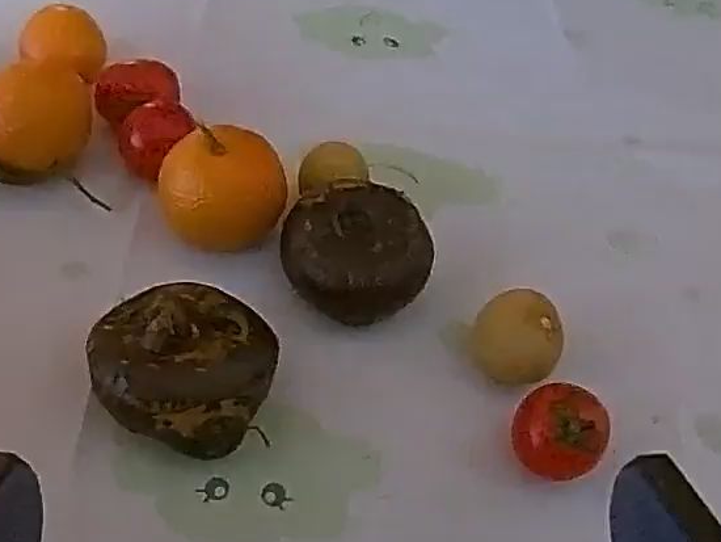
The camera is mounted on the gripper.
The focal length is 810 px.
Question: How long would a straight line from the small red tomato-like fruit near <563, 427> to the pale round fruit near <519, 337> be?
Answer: Approximately 3.1 cm

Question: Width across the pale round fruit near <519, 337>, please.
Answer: Approximately 2.7 cm

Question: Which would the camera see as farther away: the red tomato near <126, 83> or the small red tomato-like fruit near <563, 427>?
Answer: The red tomato

